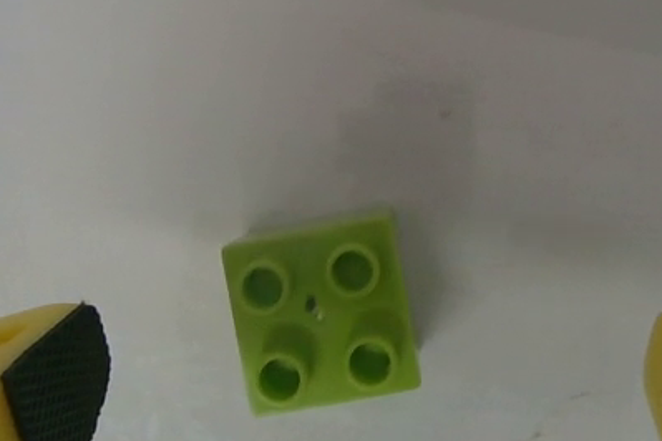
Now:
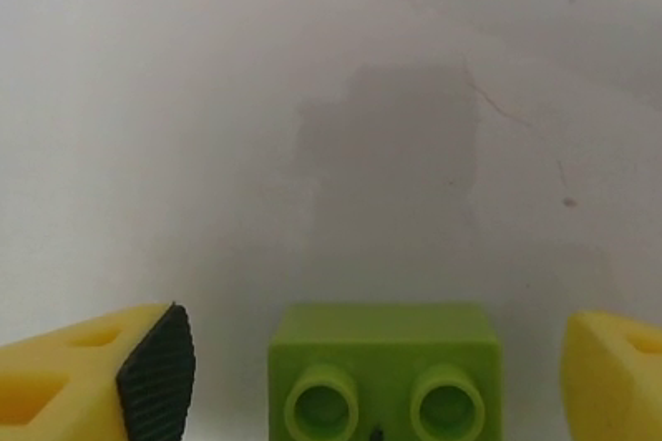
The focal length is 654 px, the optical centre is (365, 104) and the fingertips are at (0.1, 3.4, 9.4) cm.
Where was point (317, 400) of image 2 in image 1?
[260, 281]
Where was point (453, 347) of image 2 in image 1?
[352, 227]
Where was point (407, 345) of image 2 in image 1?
[320, 233]
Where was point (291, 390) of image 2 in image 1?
[238, 275]
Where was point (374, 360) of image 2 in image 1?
[298, 248]
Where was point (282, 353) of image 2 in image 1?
[230, 252]
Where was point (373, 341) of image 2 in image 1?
[295, 233]
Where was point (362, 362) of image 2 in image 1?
[290, 250]
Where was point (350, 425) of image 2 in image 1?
[284, 293]
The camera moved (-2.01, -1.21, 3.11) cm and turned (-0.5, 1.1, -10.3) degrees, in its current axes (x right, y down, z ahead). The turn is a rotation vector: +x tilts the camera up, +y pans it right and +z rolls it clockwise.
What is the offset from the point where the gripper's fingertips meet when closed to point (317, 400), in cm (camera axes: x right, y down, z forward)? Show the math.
Same point in image 1: (260, 281)
Lens distortion: small
With the camera's turn undone = (260, 281) rotated by (0.5, -1.1, 10.3) degrees = (218, 253)
Shift in y = 253 - 400 = -147 px
Pixels from centre = 253 - 104 = 149 px
Depth = (focal length · move down - pixels from centre · move ahead) / shift = (654 · (-1.21) - 149 · 3.11) / (-147) = (-791.34 - 463.39) / (-147) = -1254.73 / (-147) = 8.5 cm
Right of the camera = (x - centre x) · depth / focal length = (317 - 365) · 8.5 / 654 = -0.6 cm
Down from the camera = (y - centre y) · depth / focal length = (400 - 104) · 8.5 / 654 = 3.8 cm
From the fingertips = (right, down, depth) - fingertips = (-0.6, 3.8, 8.5) - (0.1, 3.4, 9.4) = (-0.7, 0.4, -0.9) cm
Would the fingertips close on that exact spot? yes
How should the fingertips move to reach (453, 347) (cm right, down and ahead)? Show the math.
Same point in image 1: (352, 227)
Lens distortion: small
With the camera's turn undone = (352, 227) rotated by (0.5, -1.1, 10.3) degrees = (318, 216)
Shift in x = 318 - 453 = -135 px
Pixels from centre = 318 - 365 = -47 px
Depth = (focal length · move right - pixels from centre · move ahead) / shift = (654 · (-2.01) - (-47) · 3.11) / (-135) = (-1314.54 - (-146.17)) / (-135) = -1168.37 / (-135) = 8.7 cm
Right of the camera = (x - centre x) · depth / focal length = (453 - 365) · 8.7 / 654 = 1.2 cm
Down from the camera = (y - centre y) · depth / focal length = (347 - 104) · 8.7 / 654 = 3.2 cm
From the fingertips = (right, down, depth) - fingertips = (1.2, 3.2, 8.7) - (0.1, 3.4, 9.4) = (1.1, -0.2, -0.7) cm
Would the fingertips close on that exact spot? yes
